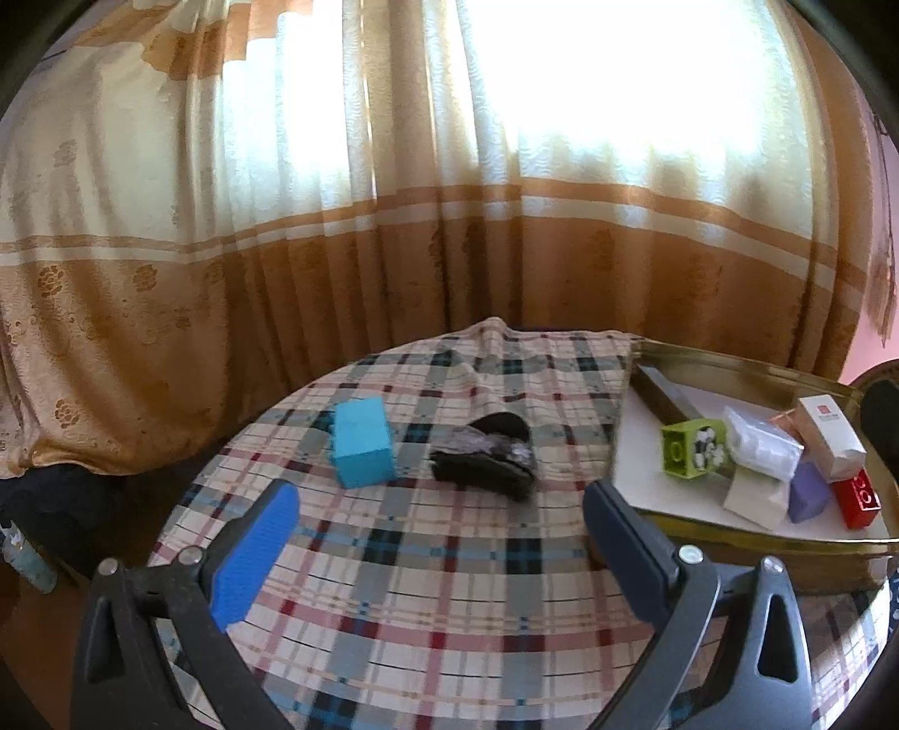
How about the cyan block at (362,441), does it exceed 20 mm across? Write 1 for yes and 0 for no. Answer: 1
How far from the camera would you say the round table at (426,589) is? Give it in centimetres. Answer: 16.0 cm
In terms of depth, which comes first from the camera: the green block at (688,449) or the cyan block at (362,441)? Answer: the green block
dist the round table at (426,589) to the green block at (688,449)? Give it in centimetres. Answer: 17.4 cm
